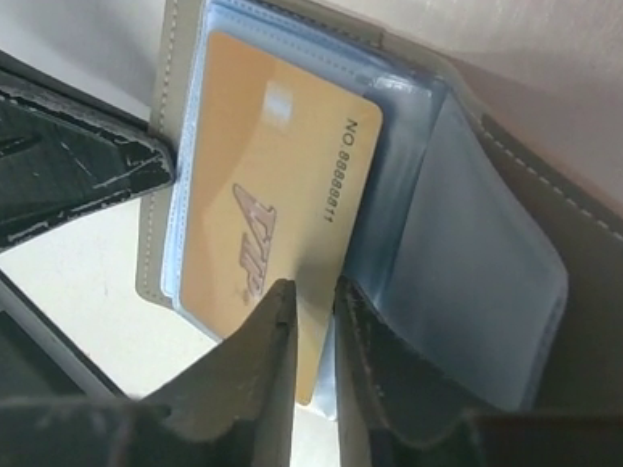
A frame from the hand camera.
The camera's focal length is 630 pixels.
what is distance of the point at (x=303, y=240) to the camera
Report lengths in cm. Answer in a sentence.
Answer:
The estimated depth of the point at (x=303, y=240) from the camera is 14.9 centimeters.
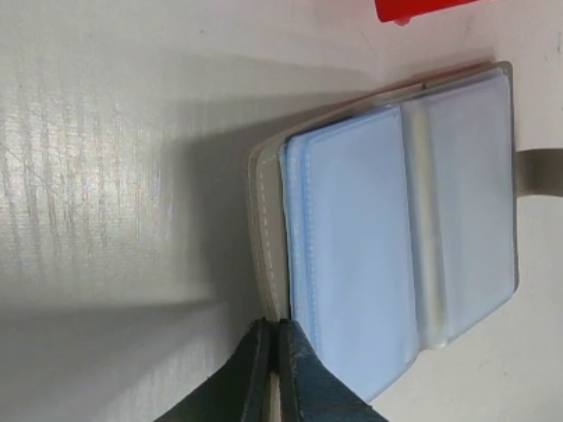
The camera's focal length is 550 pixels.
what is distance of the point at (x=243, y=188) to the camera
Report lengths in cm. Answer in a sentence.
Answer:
The estimated depth of the point at (x=243, y=188) from the camera is 15.7 centimeters.
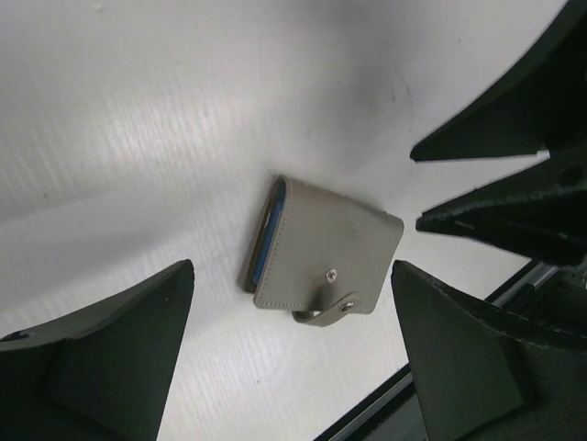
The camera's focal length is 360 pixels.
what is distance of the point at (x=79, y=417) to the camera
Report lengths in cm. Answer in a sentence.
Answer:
The estimated depth of the point at (x=79, y=417) from the camera is 7.2 centimeters.
